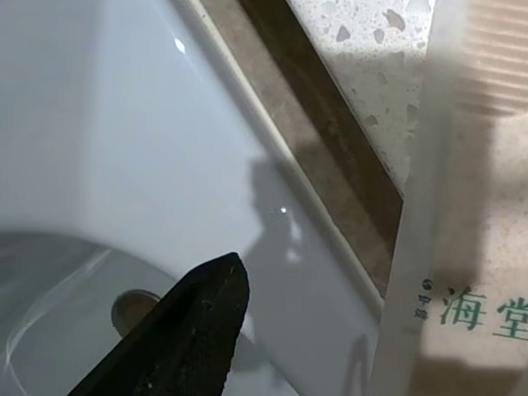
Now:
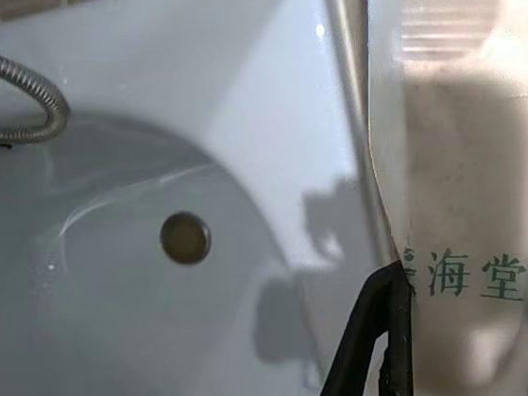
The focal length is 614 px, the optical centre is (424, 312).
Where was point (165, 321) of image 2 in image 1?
out of view
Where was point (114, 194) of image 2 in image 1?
[46, 299]
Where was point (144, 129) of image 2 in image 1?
[8, 243]
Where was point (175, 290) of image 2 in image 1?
hidden
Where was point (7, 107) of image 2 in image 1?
out of view
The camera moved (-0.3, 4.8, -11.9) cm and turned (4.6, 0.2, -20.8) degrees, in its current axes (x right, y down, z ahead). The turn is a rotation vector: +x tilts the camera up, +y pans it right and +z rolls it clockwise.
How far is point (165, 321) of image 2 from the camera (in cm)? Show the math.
Match in image 1: out of view, so can't triangulate
Depth by eye ~ 96.2 cm
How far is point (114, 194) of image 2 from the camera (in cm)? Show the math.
Match in image 1: (46, 299)
Lens distortion: too large to triangulate
Depth by eye ~ 89.0 cm
